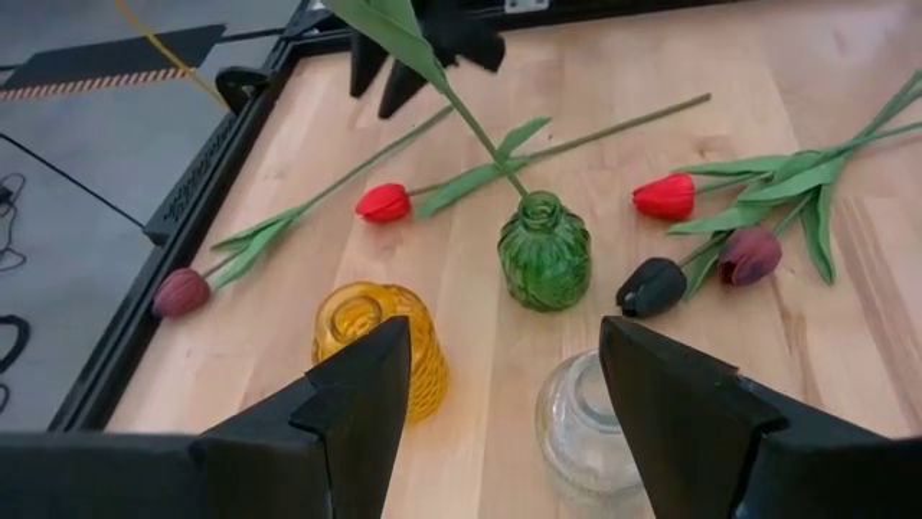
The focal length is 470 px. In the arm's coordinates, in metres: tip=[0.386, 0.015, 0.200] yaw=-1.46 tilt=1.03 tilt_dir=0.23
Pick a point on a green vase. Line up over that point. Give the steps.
Green vase: pixel (545, 238)
Where the gripper would land: (551, 514)
Gap right in the image ≈ 0.015 m
Gap up in the image ≈ 0.147 m
Image right, in the arm's axes = (cos(yaw), sin(yaw)) = (cos(-1.46), sin(-1.46)) = (0.111, -0.994)
Image up, in the arm's axes = (-sin(yaw), cos(yaw)) = (0.994, 0.111)
Move = gap right · image right + gap up · image up = 0.015 · (0.111, -0.994) + 0.147 · (0.994, 0.111) = (0.148, 0.001) m
Goal = tip + move = (0.386, 0.015) + (0.148, 0.001) = (0.534, 0.016) m
Distance to move = √(0.148² + 0.001²) = 0.148 m
Lined up before moving (within 0.02 m)? 0.148 ≥ 0.02, so no
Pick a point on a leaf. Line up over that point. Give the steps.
Leaf: pixel (526, 130)
Where the gripper would land: (551, 514)
Gap right in the image ≈ 0.013 m (measured in the arm's xy plane; from this camera angle, the point appears left of the landing spot)
Gap up in the image ≈ 0.288 m
Image right, in the arm's axes = (cos(yaw), sin(yaw)) = (cos(-1.46), sin(-1.46)) = (0.111, -0.994)
Image up, in the arm's axes = (-sin(yaw), cos(yaw)) = (0.994, 0.111)
Move = gap right · image right + gap up · image up = 0.013 · (0.111, -0.994) + 0.288 · (0.994, 0.111) = (0.288, 0.019) m
Goal = tip + move = (0.386, 0.015) + (0.288, 0.019) = (0.674, 0.034) m
Distance to move = √(0.288² + 0.019²) = 0.289 m
Lined up before moving (within 0.02 m)? 0.289 ≥ 0.02, so no
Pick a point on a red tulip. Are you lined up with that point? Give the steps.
Red tulip: pixel (664, 196)
Where the gripper would land: (551, 514)
Gap right in the image ≈ 0.107 m
Gap up in the image ≈ 0.200 m
Image right, in the arm's axes = (cos(yaw), sin(yaw)) = (cos(-1.46), sin(-1.46)) = (0.111, -0.994)
Image up, in the arm's axes = (-sin(yaw), cos(yaw)) = (0.994, 0.111)
Move = gap right · image right + gap up · image up = 0.107 · (0.111, -0.994) + 0.200 · (0.994, 0.111) = (0.211, -0.084) m
Goal = tip + move = (0.386, 0.015) + (0.211, -0.084) = (0.597, -0.069) m
Distance to move = √(0.211² + (-0.084)²) = 0.227 m
Lined up (within 0.02 m)? 0.227 ≥ 0.02, so no
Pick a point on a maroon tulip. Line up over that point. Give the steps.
Maroon tulip: pixel (751, 254)
Where the gripper would land: (551, 514)
Gap right in the image ≈ 0.143 m
Gap up in the image ≈ 0.136 m
Image right, in the arm's axes = (cos(yaw), sin(yaw)) = (cos(-1.46), sin(-1.46)) = (0.111, -0.994)
Image up, in the arm's axes = (-sin(yaw), cos(yaw)) = (0.994, 0.111)
Move = gap right · image right + gap up · image up = 0.143 · (0.111, -0.994) + 0.136 · (0.994, 0.111) = (0.151, -0.127) m
Goal = tip + move = (0.386, 0.015) + (0.151, -0.127) = (0.537, -0.112) m
Distance to move = √(0.151² + (-0.127)²) = 0.197 m
Lined up before moving (within 0.02 m)? 0.197 ≥ 0.02, so no
